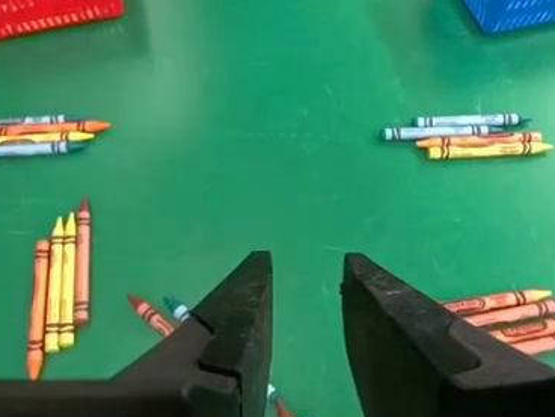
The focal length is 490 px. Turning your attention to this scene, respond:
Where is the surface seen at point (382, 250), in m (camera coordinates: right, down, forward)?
(0.070, 0.027, 0.330)

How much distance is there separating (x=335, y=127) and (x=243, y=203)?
95 mm

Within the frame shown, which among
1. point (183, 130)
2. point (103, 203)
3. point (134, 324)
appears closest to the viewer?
point (134, 324)

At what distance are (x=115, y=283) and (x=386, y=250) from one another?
0.181 meters

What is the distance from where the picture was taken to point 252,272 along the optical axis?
0.304 ft

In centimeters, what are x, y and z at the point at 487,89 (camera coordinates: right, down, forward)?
(16.9, -9.6, 39.4)

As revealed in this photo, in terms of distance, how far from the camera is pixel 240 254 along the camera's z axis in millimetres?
330

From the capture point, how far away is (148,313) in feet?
1.005

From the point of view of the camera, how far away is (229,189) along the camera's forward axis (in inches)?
13.92

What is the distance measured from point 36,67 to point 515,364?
1.464ft

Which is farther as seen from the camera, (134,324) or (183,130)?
(183,130)

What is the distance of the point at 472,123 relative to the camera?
37.0 centimetres

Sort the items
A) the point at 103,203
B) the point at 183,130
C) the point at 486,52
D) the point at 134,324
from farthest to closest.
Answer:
the point at 486,52 > the point at 183,130 > the point at 103,203 > the point at 134,324

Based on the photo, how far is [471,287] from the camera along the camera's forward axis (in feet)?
1.038

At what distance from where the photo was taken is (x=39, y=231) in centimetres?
33.9

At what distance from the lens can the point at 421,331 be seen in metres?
0.071

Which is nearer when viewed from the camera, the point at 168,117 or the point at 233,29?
the point at 168,117

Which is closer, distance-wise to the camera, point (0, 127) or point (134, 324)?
point (134, 324)

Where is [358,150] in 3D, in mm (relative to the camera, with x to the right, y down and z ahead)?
(60, -44, 368)

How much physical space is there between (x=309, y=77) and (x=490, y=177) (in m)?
0.160

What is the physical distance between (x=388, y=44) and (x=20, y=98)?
0.313 meters

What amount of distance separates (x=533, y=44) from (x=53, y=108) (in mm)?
405

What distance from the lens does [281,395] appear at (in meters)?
0.288
